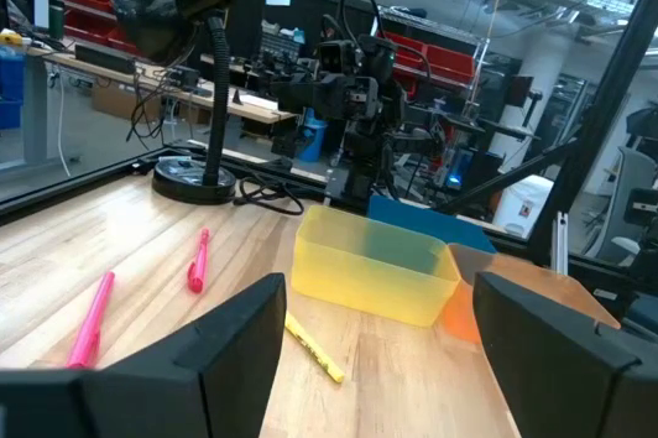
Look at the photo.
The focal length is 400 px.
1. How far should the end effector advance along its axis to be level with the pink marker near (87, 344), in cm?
14.6cm or so.
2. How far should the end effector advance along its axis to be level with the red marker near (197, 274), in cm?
27.1cm or so.
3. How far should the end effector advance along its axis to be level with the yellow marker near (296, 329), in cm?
22.3cm or so.
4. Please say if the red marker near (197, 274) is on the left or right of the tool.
Easy: left.
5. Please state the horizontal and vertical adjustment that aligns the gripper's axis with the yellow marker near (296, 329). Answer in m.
It's 0.059m left and 0.166m down.
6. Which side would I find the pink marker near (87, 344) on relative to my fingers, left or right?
I'm going with left.
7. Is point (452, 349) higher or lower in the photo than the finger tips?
In the photo, point (452, 349) appears lower than the finger tips.
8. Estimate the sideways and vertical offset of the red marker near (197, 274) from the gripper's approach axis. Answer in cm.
Move the gripper 16.5cm left and 13.3cm down.
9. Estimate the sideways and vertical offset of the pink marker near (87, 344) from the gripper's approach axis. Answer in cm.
It's 20.1cm left and 12.7cm down.
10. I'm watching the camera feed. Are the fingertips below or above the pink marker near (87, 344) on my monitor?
The fingertips appear above the pink marker near (87, 344) in the 2D image.
